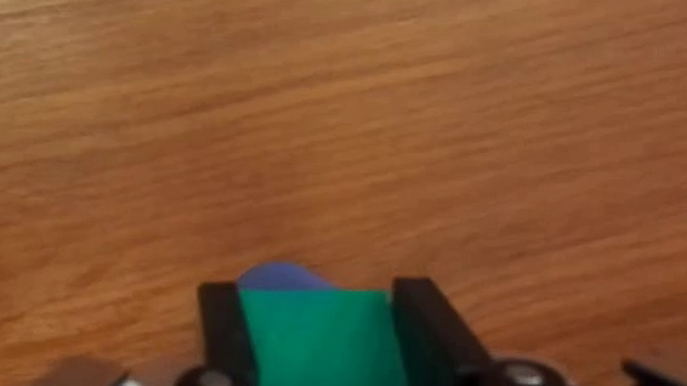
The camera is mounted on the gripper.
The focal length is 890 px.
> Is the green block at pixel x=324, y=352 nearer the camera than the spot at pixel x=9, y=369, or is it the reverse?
the green block at pixel x=324, y=352
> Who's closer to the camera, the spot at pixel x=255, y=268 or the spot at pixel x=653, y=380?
the spot at pixel x=653, y=380
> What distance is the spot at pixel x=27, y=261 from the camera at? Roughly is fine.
213 mm
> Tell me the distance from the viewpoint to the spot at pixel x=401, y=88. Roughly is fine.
234 mm
